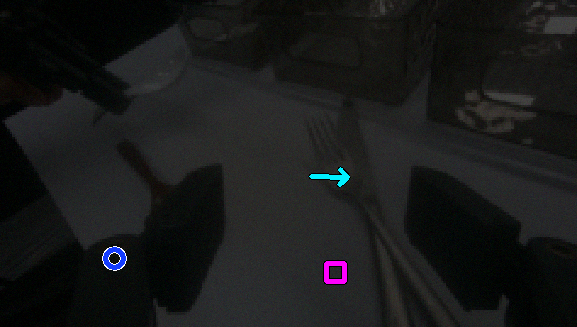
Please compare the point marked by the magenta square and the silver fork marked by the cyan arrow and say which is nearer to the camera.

the point marked by the magenta square

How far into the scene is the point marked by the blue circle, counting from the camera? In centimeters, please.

roughly 6.2 centimetres

